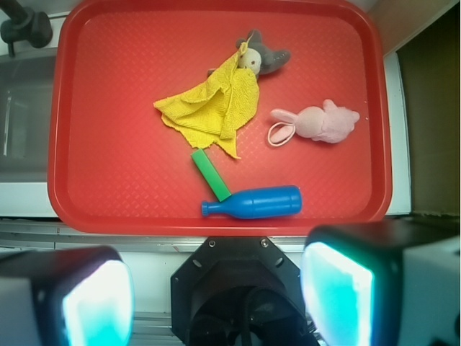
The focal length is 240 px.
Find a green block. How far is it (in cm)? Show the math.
Pixel: (210, 175)
Edges: (195, 151), (226, 198)
Size in the image = sqrt((226 - 195)^2 + (198 - 151)^2) = 56 px
True size ≈ 6.1 cm
Distance = focal length * true size / size in the image = 240 * 6.1 / 56 = 26.1 cm
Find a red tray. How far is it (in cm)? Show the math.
Pixel: (73, 144)
Edges: (51, 118), (387, 118)
Size in the image = 387 - 51 = 336 px
True size ≈ 40.0 cm
Distance = focal length * true size / size in the image = 240 * 40.0 / 336 = 28.6 cm
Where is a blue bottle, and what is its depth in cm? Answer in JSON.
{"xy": [252, 202], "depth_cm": 25.5}
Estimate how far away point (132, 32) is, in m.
0.285
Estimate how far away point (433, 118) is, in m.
0.267
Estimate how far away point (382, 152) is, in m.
0.276
